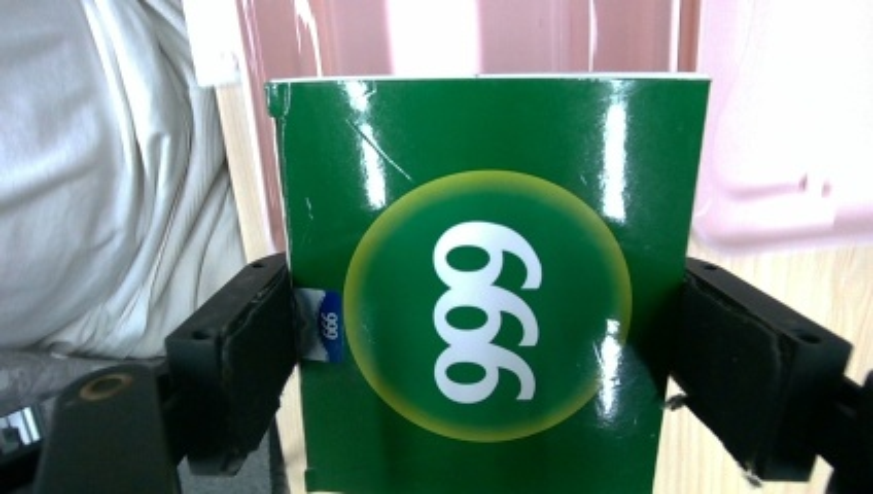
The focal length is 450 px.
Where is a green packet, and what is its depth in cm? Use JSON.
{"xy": [489, 192], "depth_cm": 7.6}
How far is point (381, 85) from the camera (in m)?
0.073
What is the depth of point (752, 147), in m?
0.291
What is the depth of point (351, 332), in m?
0.084
